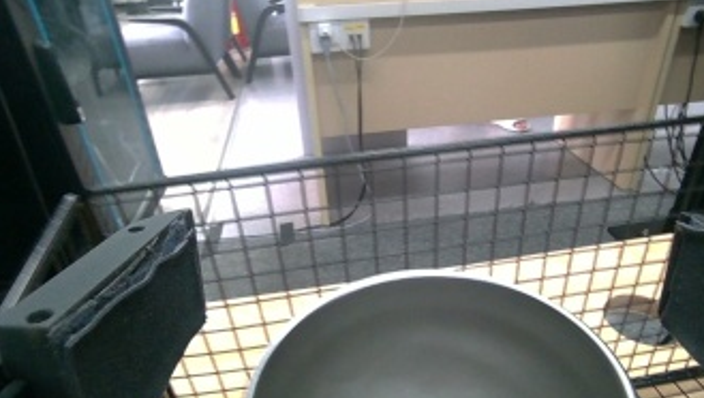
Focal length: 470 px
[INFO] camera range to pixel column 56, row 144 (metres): 1.11
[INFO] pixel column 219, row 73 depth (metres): 2.89
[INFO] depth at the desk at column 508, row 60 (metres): 1.45
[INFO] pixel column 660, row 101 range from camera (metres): 1.57
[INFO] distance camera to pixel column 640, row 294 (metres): 0.31
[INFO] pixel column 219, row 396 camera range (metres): 0.28
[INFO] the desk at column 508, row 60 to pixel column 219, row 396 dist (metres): 1.42
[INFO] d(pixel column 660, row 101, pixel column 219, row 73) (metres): 2.33
